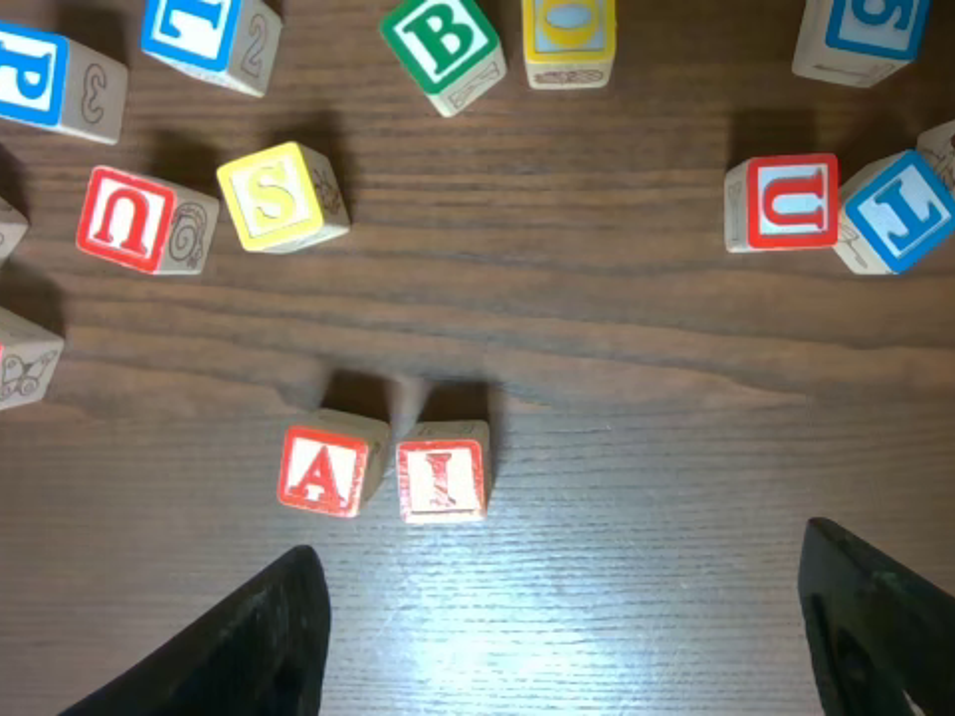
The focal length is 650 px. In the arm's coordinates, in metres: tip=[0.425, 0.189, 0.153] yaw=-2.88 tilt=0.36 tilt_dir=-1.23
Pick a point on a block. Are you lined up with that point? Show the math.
Block: at (48, 82)
Where the gripper would land: (558, 417)
Offset right in the picture ≈ -0.171 m
Offset up in the picture ≈ 0.117 m
Picture right, in the arm's axes = (cos(yaw), sin(yaw)) = (cos(-2.88), sin(-2.88)) = (-0.966, -0.259)
Picture up, in the arm's axes = (-sin(yaw), cos(yaw)) = (0.259, -0.966)
Move = offset right × picture right + offset up × picture up = -0.171 × (-0.966, -0.259) + 0.117 × (0.259, -0.966) = (0.195, -0.069) m
New position = tip + move = (0.425, 0.189) + (0.195, -0.069) = (0.620, 0.120) m
Distance to move = √(0.195² + (-0.069)²) = 0.207 m
Lined up (within 0.02 m)? 0.207 ≥ 0.02, so no
